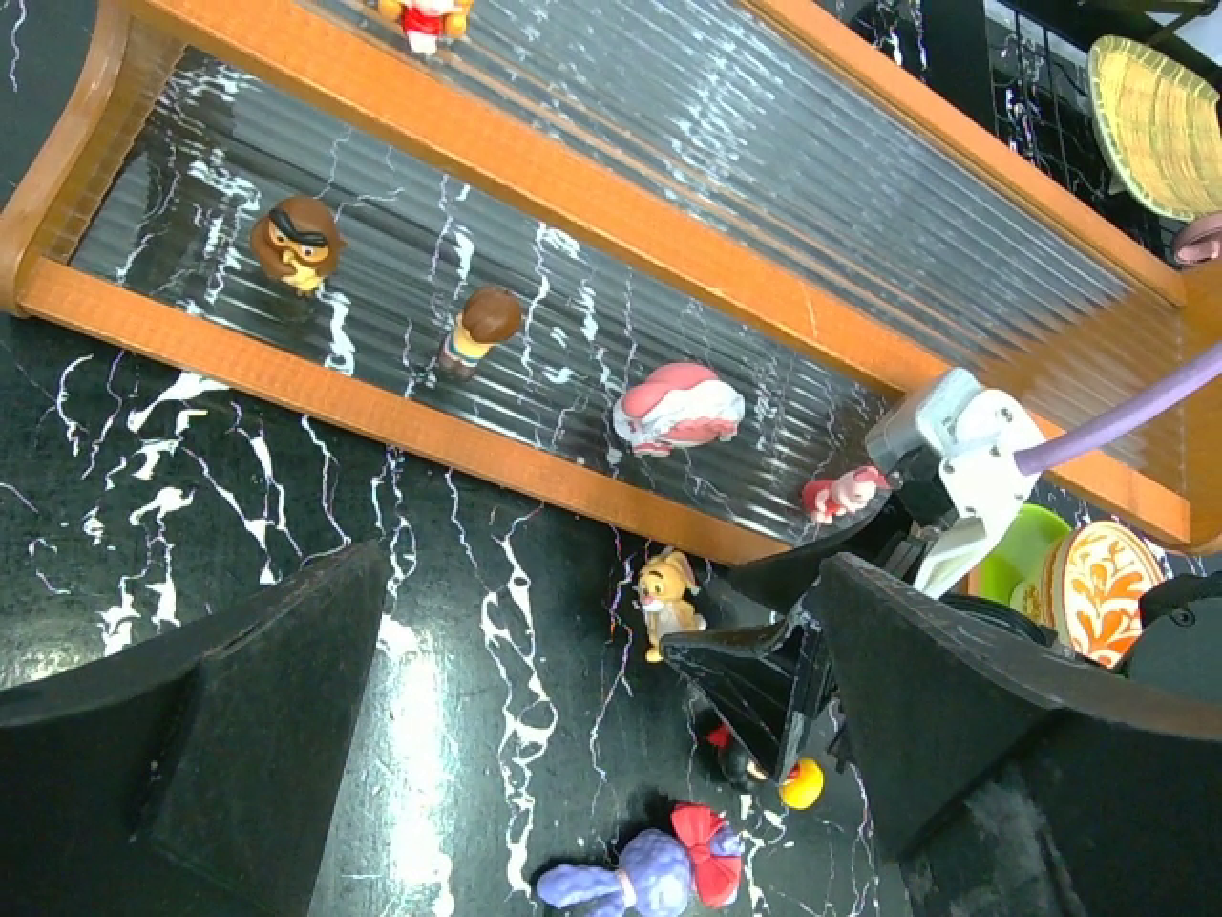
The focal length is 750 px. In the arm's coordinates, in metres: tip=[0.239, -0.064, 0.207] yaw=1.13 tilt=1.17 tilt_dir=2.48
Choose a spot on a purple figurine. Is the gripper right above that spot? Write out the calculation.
Purple figurine: at (663, 868)
Spot straight below the gripper: (399, 609)
Error right in the image ≈ 0.117 m
Error up in the image ≈ -0.109 m
Image right, in the arm's axes = (cos(yaw), sin(yaw)) = (cos(1.13), sin(1.13)) = (0.427, 0.904)
Image up, in the arm's axes = (-sin(yaw), cos(yaw)) = (-0.904, 0.427)
Move = error right · image right + error up · image up = 0.117 · (0.427, 0.904) + (-0.109) · (-0.904, 0.427) = (0.148, 0.059) m
Goal = tip + move = (0.239, -0.064) + (0.148, 0.059) = (0.387, -0.005) m
Length of the move = √(0.148² + 0.059²) = 0.159 m
Lined up (within 0.02 m)? 0.159 ≥ 0.02, so no
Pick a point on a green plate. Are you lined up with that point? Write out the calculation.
Green plate: at (1016, 562)
Spot straight below the gripper: (399, 609)
Error right in the image ≈ 0.396 m
Error up in the image ≈ 0.044 m
Image right, in the arm's axes = (cos(yaw), sin(yaw)) = (cos(1.13), sin(1.13)) = (0.427, 0.904)
Image up, in the arm's axes = (-sin(yaw), cos(yaw)) = (-0.904, 0.427)
Move = error right · image right + error up · image up = 0.396 · (0.427, 0.904) + 0.044 · (-0.904, 0.427) = (0.129, 0.377) m
Goal = tip + move = (0.239, -0.064) + (0.129, 0.377) = (0.368, 0.313) m
Length of the move = √(0.129² + 0.377²) = 0.398 m
Lined up (within 0.02 m)? 0.398 ≥ 0.02, so no
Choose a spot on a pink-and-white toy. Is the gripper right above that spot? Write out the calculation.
Pink-and-white toy: at (680, 409)
Spot straight below the gripper: (399, 609)
Error right in the image ≈ 0.096 m
Error up in the image ≈ 0.084 m
Image right, in the arm's axes = (cos(yaw), sin(yaw)) = (cos(1.13), sin(1.13)) = (0.427, 0.904)
Image up, in the arm's axes = (-sin(yaw), cos(yaw)) = (-0.904, 0.427)
Move = error right · image right + error up · image up = 0.096 · (0.427, 0.904) + 0.084 · (-0.904, 0.427) = (-0.035, 0.123) m
Goal = tip + move = (0.239, -0.064) + (-0.035, 0.123) = (0.204, 0.059) m
Length of the move = √((-0.035)² + 0.123²) = 0.128 m
Lined up (within 0.02 m)? 0.128 ≥ 0.02, so no
